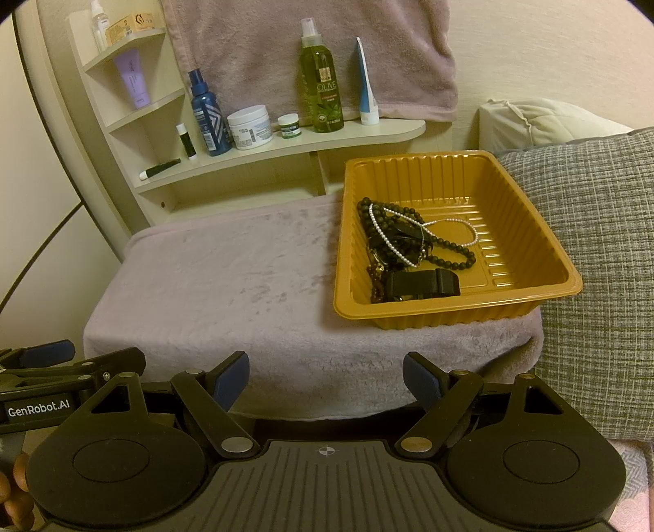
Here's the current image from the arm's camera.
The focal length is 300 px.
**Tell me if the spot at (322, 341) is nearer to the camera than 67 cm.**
Yes.

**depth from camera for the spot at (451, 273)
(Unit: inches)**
Approximately 9.7 in.

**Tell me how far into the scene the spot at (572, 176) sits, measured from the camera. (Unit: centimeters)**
Approximately 24.6 cm.

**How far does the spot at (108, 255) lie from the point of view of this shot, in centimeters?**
Approximately 58.9 cm.

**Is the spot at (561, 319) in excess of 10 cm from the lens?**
Yes.

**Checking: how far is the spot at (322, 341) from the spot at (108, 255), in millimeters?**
Approximately 611 mm.

